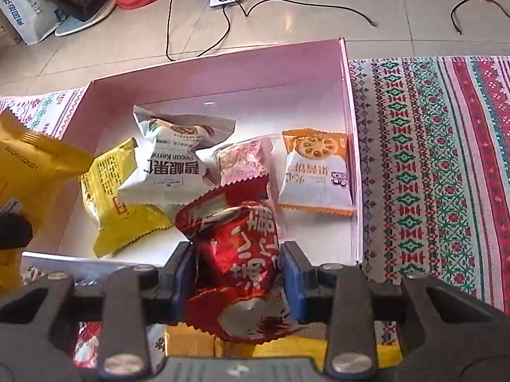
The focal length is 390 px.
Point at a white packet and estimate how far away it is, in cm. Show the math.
Location: (168, 175)
Edges: (167, 204), (184, 115)
Span in the image = sqrt((184 - 167)**2 + (204 - 115)**2) = 91 px
Physical span ~ 6.6 cm
Depth = focal length * physical span / span in the image = 390 * 6.6 / 91 = 28.3 cm
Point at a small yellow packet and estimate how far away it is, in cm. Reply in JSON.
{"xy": [123, 225], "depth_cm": 27.4}
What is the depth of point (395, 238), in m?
0.235
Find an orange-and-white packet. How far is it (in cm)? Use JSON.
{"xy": [316, 178], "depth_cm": 25.6}
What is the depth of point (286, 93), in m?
0.341
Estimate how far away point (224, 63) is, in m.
0.337
